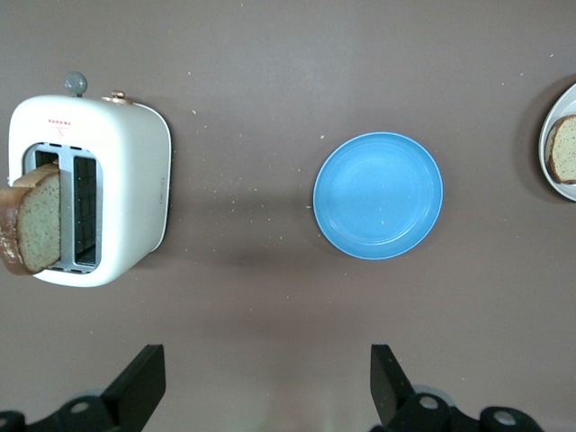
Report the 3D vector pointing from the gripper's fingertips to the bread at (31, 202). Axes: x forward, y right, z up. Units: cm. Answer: (18.1, -24.9, 7.9)
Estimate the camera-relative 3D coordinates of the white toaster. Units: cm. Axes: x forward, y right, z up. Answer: (38.0, -19.7, 8.1)
